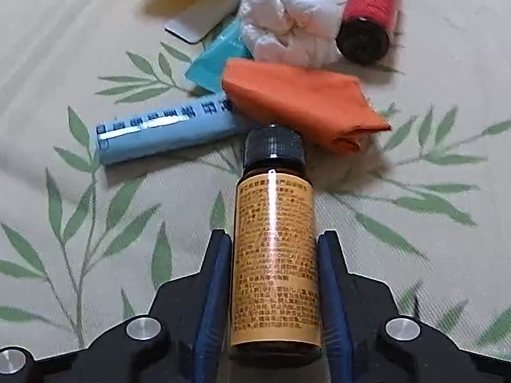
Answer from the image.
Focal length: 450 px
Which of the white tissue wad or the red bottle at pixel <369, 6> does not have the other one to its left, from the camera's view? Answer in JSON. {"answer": "the white tissue wad"}
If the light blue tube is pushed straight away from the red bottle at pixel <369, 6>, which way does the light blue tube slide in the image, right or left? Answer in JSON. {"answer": "left"}
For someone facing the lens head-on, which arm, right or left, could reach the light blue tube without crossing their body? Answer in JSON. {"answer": "right"}
